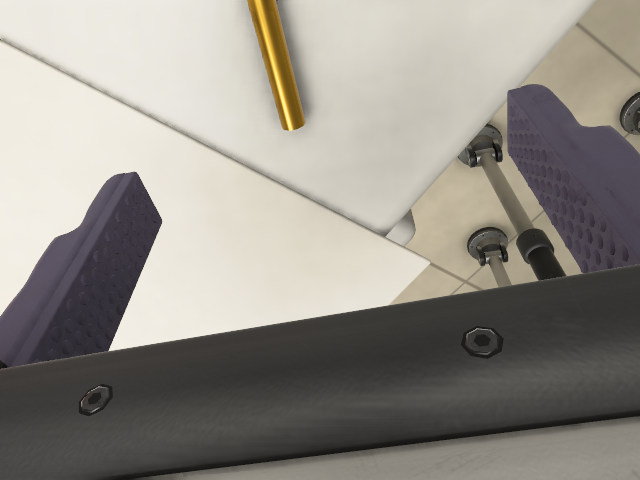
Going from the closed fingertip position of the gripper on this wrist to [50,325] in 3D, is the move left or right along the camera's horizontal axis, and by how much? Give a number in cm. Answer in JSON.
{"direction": "left", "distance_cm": 5.6}

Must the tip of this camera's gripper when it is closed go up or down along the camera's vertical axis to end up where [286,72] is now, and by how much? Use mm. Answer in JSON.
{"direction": "up", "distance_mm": 51}

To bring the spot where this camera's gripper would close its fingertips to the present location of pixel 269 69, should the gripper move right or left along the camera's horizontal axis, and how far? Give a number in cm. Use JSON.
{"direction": "left", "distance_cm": 2.2}

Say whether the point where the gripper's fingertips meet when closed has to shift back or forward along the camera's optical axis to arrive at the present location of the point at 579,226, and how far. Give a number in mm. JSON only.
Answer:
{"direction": "back", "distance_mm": 48}

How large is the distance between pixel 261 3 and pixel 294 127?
0.185 feet

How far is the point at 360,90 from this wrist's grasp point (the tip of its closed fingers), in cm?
10.2

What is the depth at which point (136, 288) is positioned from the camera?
12.47 inches

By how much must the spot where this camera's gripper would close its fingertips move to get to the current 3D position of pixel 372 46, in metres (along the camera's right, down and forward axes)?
(0.024, -0.064, 0.076)

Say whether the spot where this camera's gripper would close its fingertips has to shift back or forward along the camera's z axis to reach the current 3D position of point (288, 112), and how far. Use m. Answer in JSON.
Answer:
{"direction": "forward", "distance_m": 0.083}

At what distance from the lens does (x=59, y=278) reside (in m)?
0.114

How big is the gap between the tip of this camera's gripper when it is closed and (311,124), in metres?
0.105

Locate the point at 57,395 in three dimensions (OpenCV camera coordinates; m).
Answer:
(-0.036, 0.021, 0.068)

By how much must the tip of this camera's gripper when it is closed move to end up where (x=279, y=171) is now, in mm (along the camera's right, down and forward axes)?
(-22, -13, 116)

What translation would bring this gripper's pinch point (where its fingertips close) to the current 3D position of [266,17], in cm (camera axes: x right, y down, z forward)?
(-2.2, -6.9, 5.7)

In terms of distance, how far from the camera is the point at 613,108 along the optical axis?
102.3 centimetres

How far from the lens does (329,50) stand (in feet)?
0.746

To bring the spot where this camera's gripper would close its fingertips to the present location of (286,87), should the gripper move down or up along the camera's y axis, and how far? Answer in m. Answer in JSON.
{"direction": "up", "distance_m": 0.045}

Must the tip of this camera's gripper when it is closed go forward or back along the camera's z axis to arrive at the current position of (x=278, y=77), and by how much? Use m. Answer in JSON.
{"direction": "forward", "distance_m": 0.073}
